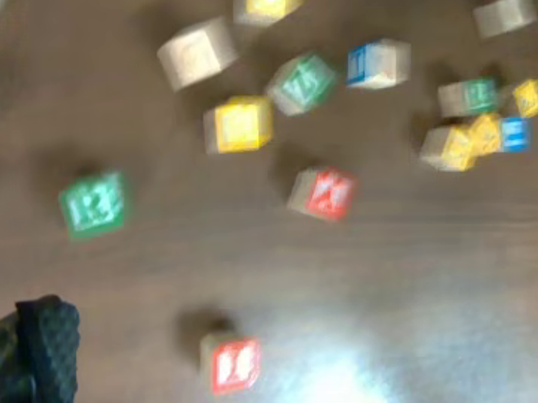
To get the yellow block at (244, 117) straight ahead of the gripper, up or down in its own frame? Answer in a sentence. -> The gripper should go down.
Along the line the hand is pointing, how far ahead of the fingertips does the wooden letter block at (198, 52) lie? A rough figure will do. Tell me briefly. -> Roughly 25 cm ahead of the tips.
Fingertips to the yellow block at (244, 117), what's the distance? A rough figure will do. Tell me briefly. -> roughly 25 cm
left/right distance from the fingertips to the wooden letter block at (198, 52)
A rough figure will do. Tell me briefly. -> Something like 8 cm left.
